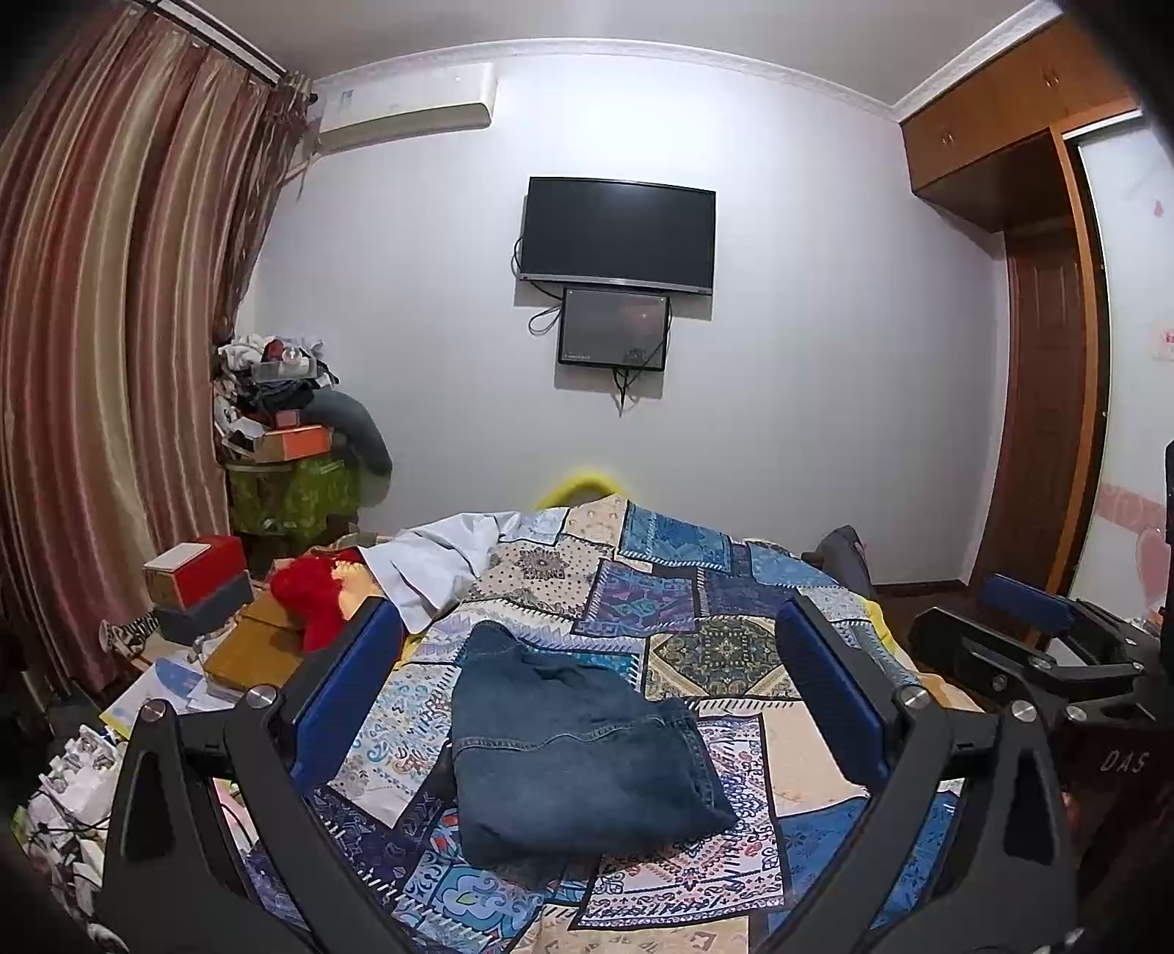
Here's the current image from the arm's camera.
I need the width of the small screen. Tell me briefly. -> I'd say 0.41 m.
